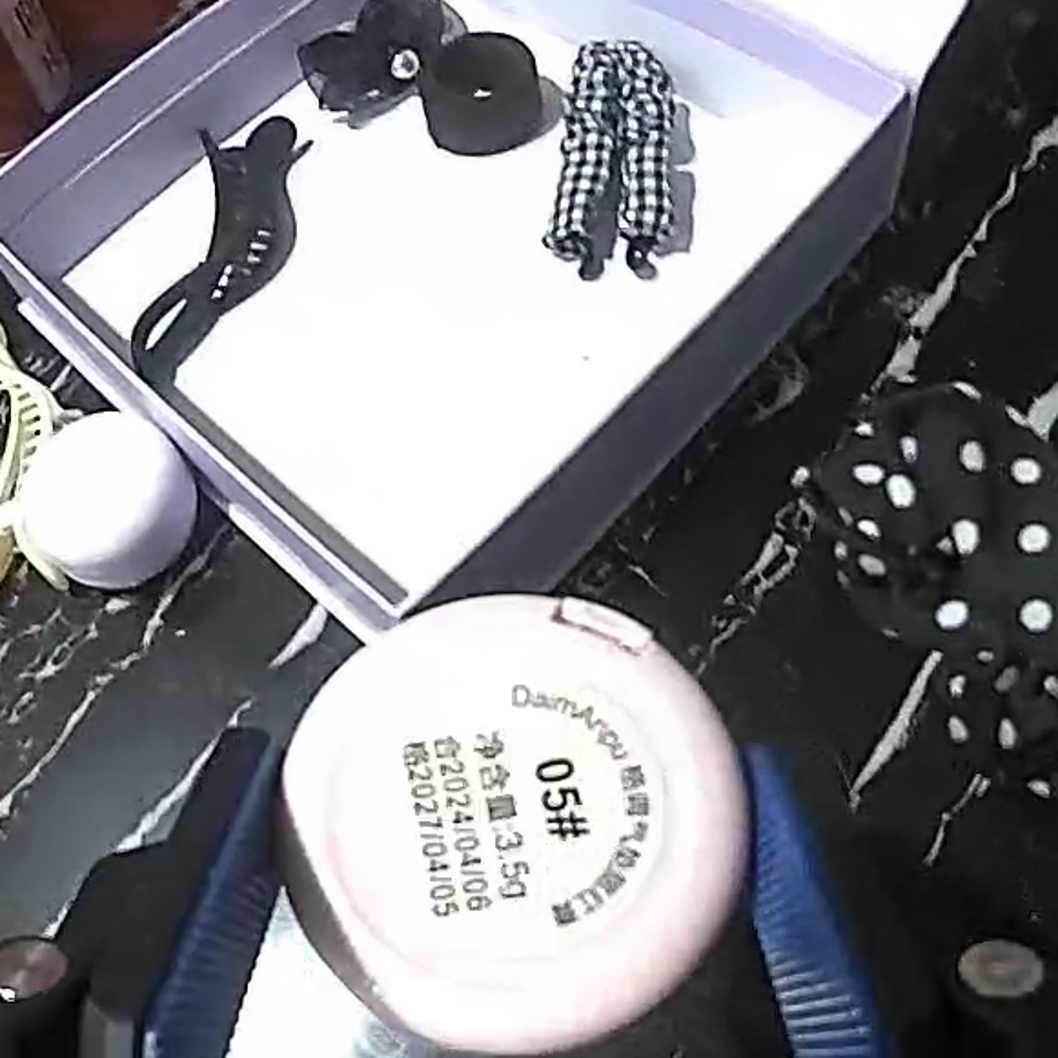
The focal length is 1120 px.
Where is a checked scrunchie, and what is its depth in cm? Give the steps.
Location: (618, 161)
Endpoints: (561, 152), (669, 170)
Size in the image = sqrt((669 - 561)^2 + (170 - 152)^2) = 109 px
True size: about 3.6 cm
Depth = focal length * true size / size in the image = 1120 * 3.6 / 109 = 37.0 cm
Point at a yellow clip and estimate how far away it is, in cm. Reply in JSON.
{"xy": [26, 430], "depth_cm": 34.8}
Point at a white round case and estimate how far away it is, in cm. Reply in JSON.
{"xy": [110, 496], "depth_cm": 30.5}
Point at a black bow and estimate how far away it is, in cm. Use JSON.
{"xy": [370, 53], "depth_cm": 39.7}
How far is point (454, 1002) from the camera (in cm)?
9.6
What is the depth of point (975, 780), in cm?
27.6
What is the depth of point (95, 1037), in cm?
7.0
